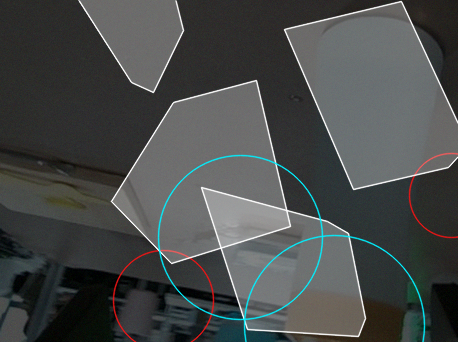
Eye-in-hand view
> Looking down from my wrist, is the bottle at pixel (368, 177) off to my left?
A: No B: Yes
A
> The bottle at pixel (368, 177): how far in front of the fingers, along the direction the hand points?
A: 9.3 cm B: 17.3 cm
A
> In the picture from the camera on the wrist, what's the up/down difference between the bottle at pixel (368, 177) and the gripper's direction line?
Up by 0.9 cm.
